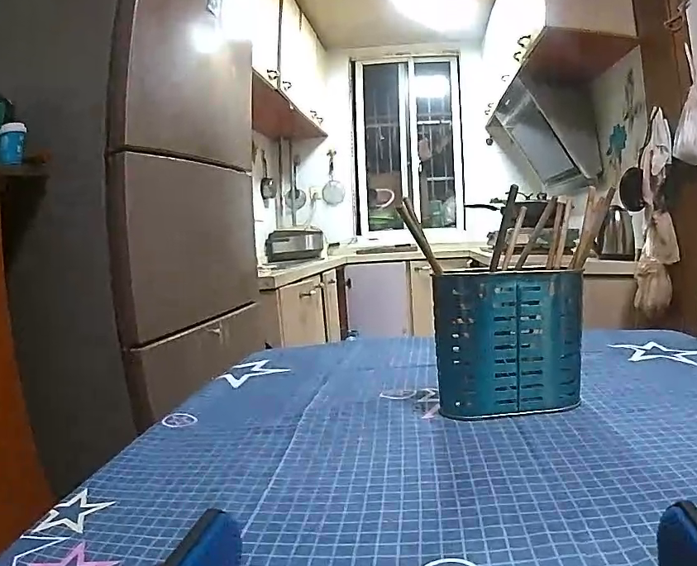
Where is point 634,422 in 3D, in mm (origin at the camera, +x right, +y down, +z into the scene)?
(261, 123, 400)

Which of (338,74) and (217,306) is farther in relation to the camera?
(338,74)

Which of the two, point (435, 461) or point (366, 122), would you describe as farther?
point (366, 122)

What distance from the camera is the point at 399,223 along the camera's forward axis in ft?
12.22

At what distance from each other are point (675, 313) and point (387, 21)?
8.518ft

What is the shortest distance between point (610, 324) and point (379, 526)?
1.59 m

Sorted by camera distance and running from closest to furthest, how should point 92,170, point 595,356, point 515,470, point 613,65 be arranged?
point 515,470
point 595,356
point 92,170
point 613,65

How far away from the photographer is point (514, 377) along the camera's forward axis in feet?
1.49

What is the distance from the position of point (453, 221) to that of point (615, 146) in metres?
1.77

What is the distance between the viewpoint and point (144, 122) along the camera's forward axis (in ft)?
2.83

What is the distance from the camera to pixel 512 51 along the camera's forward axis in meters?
2.10

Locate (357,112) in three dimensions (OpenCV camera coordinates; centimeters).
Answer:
(2.6, -126.7, 363.9)

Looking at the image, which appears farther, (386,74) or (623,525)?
(386,74)

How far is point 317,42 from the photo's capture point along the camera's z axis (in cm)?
319.1

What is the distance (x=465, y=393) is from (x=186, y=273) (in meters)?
0.72

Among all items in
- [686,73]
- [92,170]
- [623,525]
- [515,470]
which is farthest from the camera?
[686,73]

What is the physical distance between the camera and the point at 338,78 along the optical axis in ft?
11.64

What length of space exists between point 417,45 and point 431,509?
371.9 centimetres

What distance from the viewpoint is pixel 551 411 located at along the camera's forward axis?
0.45 m

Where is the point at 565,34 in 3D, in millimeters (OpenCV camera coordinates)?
(741, -967, 1612)

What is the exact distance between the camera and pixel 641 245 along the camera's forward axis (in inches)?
65.44

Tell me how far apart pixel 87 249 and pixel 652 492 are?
3.032ft

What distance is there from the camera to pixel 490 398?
458 mm
